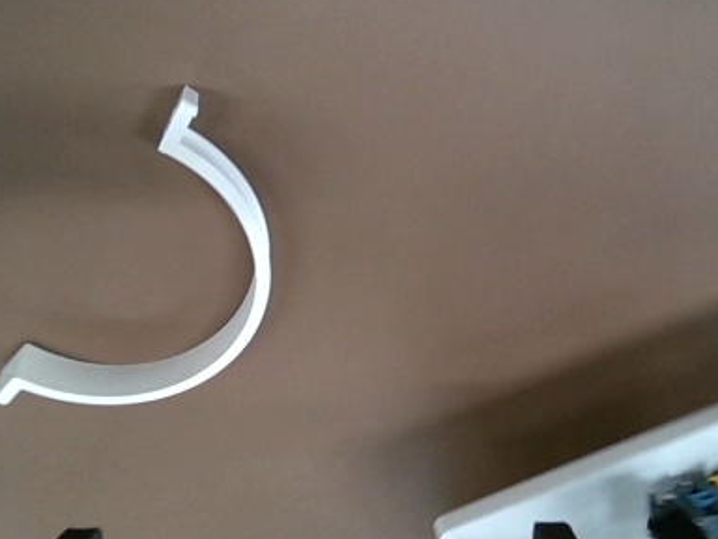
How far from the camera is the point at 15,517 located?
17.77 inches

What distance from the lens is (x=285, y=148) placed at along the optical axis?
1.154ft

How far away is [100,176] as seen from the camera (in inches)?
13.64

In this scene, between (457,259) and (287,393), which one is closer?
(457,259)

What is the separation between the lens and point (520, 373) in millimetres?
449

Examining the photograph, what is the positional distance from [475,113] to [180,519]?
12.50 inches

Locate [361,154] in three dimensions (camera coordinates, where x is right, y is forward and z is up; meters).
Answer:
(0.002, 0.359, 0.057)

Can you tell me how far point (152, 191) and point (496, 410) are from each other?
25.2cm

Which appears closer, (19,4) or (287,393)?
(19,4)

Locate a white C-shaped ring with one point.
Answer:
(255, 240)

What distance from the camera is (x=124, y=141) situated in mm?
339

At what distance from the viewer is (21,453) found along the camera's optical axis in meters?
0.426

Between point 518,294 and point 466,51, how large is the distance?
147mm

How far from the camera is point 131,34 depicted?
31.5 centimetres

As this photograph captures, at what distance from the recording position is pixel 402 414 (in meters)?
0.453

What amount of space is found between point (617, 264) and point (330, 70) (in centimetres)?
20.3

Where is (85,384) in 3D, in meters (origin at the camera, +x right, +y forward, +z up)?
(-0.147, 0.390, -0.062)
